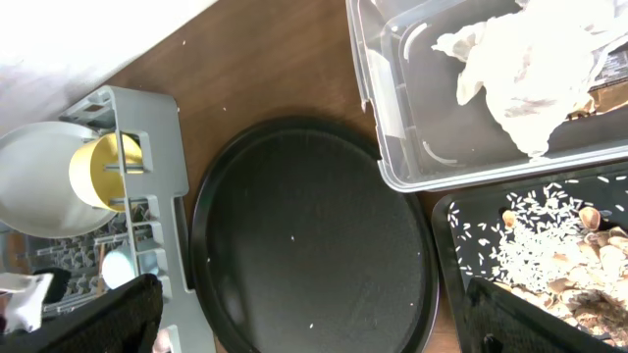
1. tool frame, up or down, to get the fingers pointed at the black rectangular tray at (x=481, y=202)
Down
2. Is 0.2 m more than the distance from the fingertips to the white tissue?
No
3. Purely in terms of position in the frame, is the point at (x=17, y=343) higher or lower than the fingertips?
Lower
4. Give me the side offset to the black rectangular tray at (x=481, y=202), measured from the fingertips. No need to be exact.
0.16 m to the right
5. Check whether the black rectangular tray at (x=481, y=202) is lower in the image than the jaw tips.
No
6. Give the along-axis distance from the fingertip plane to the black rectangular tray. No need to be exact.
0.20 m
